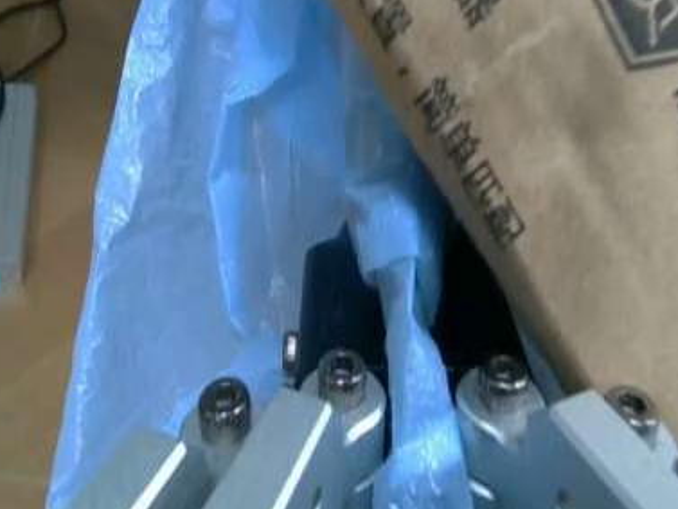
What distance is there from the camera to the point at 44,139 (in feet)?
3.101

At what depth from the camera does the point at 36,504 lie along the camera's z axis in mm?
743

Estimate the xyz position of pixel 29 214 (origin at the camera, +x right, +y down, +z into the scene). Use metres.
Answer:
(-0.476, -0.046, 0.890)

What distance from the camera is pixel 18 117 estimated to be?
90.0 cm

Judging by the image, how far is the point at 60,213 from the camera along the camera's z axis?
0.909 meters

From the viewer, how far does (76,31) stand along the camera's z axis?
1.044 metres

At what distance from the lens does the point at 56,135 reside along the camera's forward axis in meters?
0.956

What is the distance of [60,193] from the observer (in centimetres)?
92.1

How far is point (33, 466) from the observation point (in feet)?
2.509

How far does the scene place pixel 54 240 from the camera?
35.05 inches
